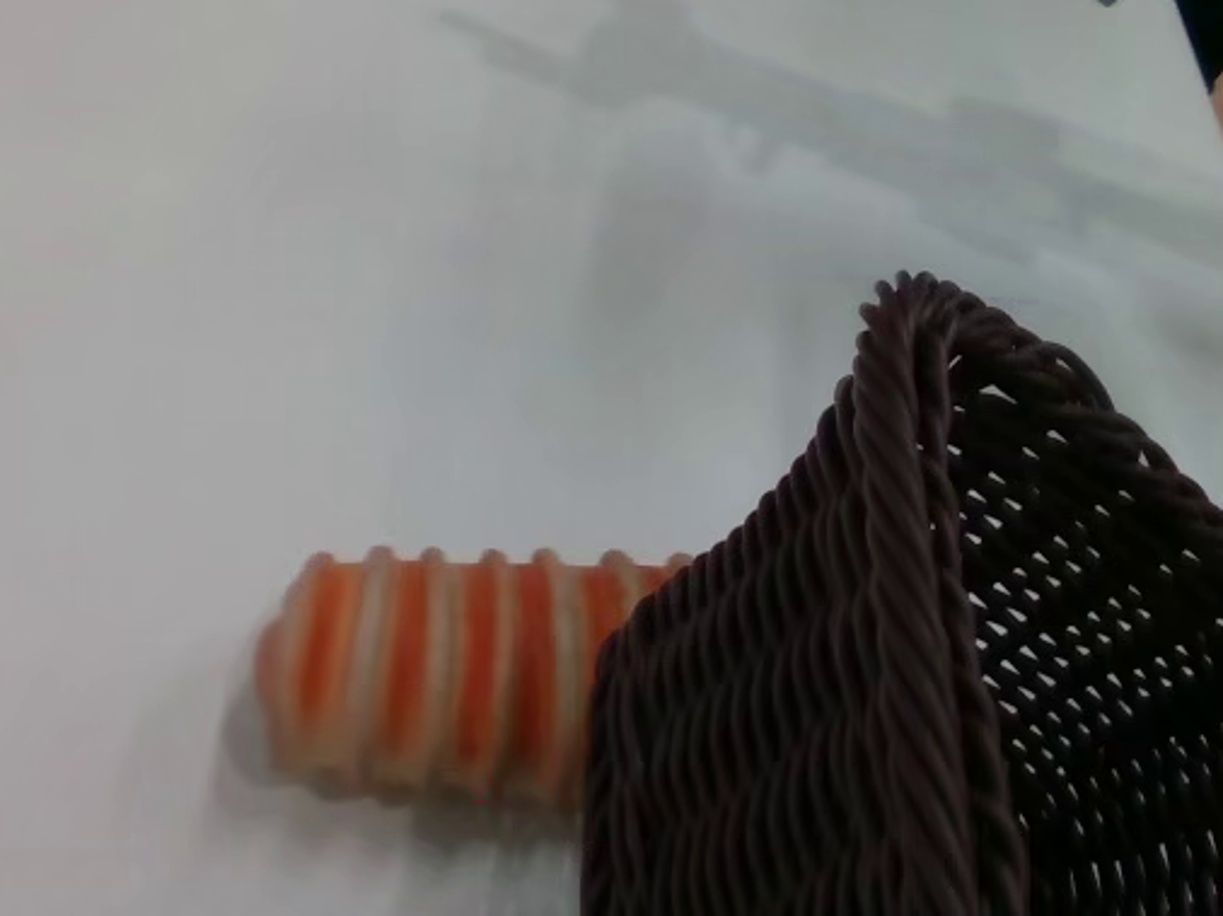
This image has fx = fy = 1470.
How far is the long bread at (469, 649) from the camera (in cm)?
37.4
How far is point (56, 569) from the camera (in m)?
0.398
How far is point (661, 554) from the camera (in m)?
0.433
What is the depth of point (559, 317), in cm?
49.9
